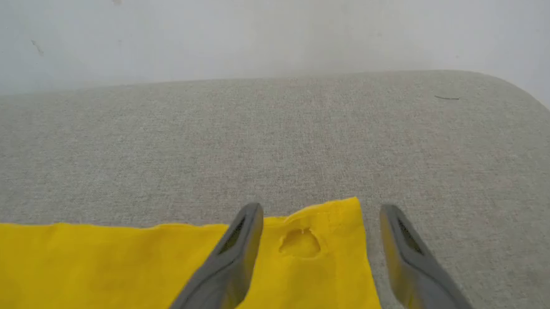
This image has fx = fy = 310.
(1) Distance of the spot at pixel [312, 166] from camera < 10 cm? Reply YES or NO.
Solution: NO
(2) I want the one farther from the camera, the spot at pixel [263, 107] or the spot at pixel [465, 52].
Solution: the spot at pixel [465, 52]
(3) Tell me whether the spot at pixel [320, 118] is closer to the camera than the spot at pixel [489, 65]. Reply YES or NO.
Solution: YES
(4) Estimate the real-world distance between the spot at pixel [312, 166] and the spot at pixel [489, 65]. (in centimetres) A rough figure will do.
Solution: 39 cm
